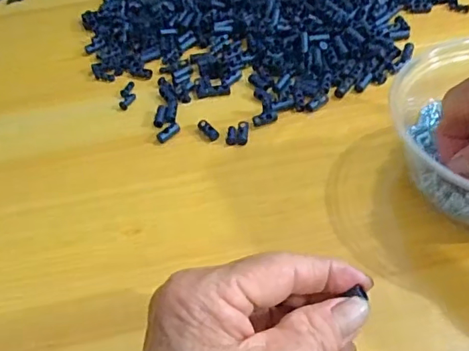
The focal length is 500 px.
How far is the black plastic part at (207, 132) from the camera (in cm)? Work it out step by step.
Endpoints: (199, 121), (217, 139)
Actual span ≈ 1.9 cm
Apparent span = √((217 − 199)² + (139 − 121)²) = 25 px
Depth = focal length × actual span / apparent span = 500 × 1.9 / 25 = 38.0 cm
